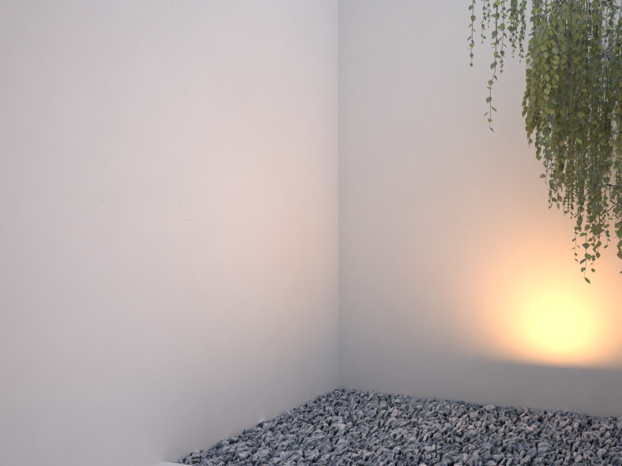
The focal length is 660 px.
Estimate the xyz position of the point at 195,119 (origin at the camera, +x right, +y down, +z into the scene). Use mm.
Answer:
(-521, -526, 3578)

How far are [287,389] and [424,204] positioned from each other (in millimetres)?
1390

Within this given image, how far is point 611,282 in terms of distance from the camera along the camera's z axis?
11.7ft

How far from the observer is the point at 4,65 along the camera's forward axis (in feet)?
9.38

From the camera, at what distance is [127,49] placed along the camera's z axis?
3.27 m

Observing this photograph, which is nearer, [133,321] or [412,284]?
[133,321]

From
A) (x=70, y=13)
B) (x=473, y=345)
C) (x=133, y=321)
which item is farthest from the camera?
(x=473, y=345)

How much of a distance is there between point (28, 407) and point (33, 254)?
1.88ft

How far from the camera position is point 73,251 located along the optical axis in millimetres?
3062

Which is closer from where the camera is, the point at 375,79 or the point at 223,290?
the point at 223,290

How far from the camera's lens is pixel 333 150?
4533 millimetres

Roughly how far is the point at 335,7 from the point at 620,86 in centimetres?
269

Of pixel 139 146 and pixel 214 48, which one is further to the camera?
pixel 214 48

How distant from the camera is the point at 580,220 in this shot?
3335 mm

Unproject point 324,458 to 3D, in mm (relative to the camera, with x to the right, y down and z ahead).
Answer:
(67, 1105, 3327)

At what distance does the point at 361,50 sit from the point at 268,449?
248cm

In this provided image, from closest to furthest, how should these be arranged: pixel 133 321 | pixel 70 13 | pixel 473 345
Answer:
pixel 70 13
pixel 133 321
pixel 473 345

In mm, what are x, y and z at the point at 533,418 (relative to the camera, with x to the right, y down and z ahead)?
(1264, 1078, 3656)

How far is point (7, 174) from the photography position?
9.38ft

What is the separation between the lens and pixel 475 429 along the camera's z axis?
359 centimetres

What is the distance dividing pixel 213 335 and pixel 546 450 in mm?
1809

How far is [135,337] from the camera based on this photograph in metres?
3.30

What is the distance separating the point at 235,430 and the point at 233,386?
246mm
